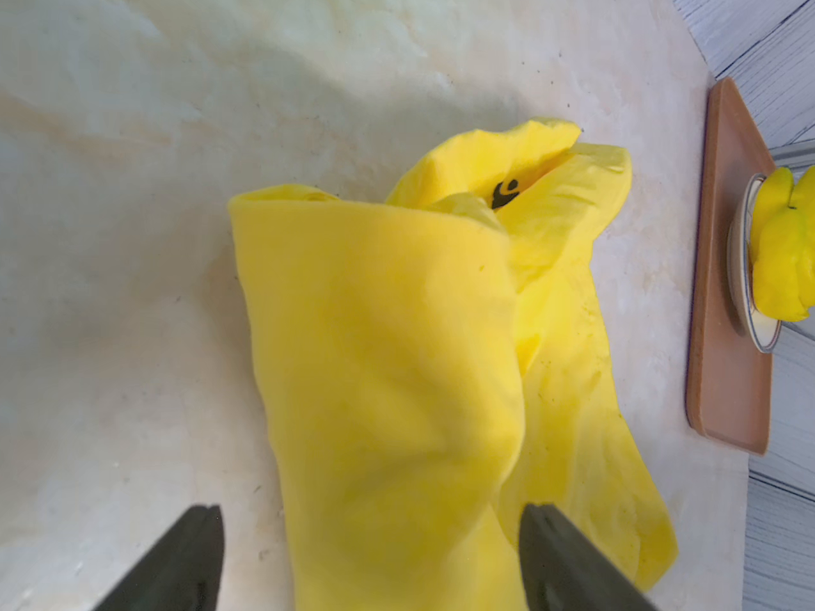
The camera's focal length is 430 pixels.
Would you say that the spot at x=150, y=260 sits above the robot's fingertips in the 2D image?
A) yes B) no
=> A
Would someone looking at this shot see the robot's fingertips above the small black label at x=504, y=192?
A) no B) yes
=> A
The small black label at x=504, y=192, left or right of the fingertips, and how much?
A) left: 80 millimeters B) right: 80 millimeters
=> B
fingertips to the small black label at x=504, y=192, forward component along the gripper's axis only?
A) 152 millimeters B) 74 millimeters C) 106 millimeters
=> A
